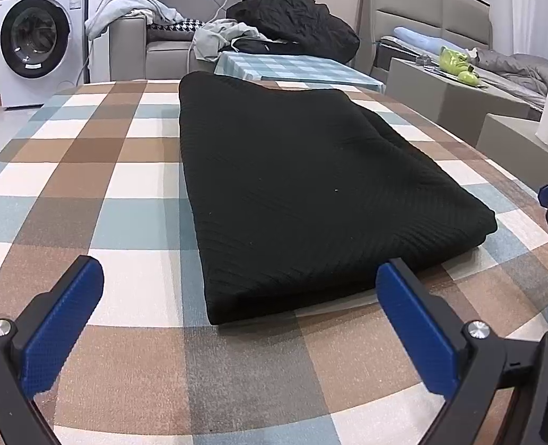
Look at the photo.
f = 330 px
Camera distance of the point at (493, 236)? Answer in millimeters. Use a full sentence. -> The camera is separated from the point at (493, 236) by 336 millimeters.
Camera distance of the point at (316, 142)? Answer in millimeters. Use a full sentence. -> The camera is separated from the point at (316, 142) by 403 millimeters.
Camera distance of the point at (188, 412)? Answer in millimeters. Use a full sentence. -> The camera is separated from the point at (188, 412) by 163 millimeters.
